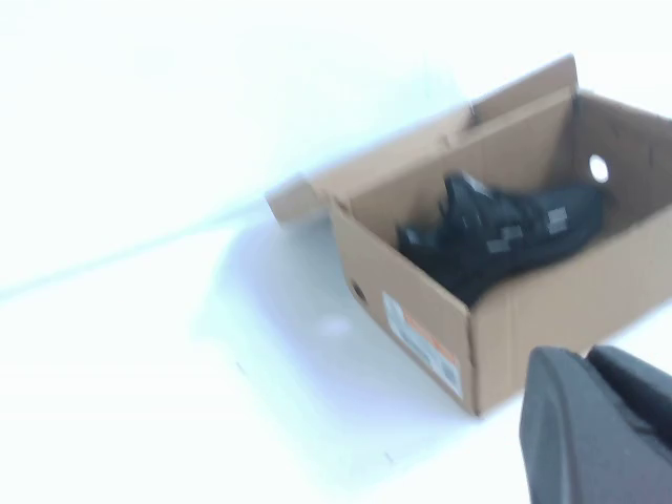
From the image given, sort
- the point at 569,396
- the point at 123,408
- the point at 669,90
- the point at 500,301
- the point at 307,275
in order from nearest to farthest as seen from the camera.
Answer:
the point at 569,396, the point at 500,301, the point at 123,408, the point at 307,275, the point at 669,90

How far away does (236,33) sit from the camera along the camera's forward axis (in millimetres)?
716

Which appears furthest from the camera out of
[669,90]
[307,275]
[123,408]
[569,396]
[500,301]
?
[669,90]

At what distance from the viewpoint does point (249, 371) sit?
0.600 metres

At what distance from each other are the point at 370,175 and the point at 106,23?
0.313m

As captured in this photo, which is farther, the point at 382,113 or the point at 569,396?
the point at 382,113

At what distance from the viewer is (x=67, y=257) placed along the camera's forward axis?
79.3 centimetres

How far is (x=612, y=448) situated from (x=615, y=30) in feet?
3.272

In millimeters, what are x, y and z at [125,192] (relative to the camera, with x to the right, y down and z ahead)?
(-251, -89, 777)

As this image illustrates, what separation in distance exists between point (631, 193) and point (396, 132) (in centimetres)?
32.2

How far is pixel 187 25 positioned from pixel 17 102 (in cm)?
19.5

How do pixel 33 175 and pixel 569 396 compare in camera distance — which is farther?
pixel 33 175

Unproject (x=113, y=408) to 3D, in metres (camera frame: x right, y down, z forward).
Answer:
(-0.202, 0.132, 0.594)

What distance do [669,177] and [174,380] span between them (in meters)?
0.517

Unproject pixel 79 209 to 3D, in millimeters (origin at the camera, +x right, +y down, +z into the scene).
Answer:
(-302, -68, 766)

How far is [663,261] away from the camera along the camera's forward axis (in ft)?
1.777

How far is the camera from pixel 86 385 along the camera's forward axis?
2.044 feet

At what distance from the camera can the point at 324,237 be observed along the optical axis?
2.429 ft

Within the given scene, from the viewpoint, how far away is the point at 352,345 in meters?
0.601

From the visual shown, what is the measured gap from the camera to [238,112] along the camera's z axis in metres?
0.774

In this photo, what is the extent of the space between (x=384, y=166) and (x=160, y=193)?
11.94 inches

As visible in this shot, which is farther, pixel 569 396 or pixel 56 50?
pixel 56 50

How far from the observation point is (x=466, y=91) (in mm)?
888
